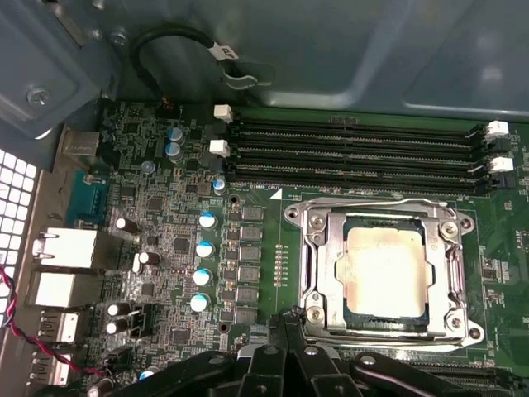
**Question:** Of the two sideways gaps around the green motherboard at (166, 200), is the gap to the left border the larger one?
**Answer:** no

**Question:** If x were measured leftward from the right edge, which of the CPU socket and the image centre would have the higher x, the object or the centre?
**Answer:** the centre

